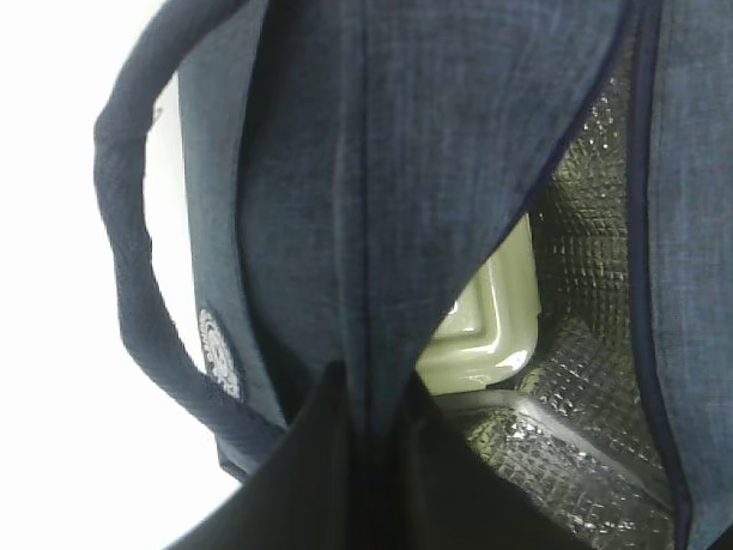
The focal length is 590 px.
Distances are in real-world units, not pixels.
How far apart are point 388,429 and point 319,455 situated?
1.3cm

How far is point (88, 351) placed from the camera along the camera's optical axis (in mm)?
267

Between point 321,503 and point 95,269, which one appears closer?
point 321,503

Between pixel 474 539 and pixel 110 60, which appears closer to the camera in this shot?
pixel 474 539

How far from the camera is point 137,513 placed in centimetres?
28.0

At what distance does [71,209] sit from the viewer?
0.26 meters

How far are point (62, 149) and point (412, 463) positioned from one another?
9.07 inches

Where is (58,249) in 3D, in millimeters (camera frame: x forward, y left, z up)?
(257, 134, 11)

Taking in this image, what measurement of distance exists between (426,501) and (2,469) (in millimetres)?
266

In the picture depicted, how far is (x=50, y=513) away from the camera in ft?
0.91

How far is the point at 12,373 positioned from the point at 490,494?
0.832ft

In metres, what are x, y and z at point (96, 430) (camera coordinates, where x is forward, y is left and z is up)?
(0.273, 0.123, -0.071)

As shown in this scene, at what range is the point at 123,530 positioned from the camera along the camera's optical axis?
0.919 feet

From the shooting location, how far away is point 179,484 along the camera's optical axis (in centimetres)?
28.0

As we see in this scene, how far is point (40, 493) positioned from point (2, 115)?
16.8 centimetres

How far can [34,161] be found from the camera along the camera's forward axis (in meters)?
0.25

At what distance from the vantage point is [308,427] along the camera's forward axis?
0.295 feet

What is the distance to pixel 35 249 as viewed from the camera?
0.26 metres

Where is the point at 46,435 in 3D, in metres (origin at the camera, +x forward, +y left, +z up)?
(0.270, 0.145, -0.072)

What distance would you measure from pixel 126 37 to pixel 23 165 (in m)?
0.07
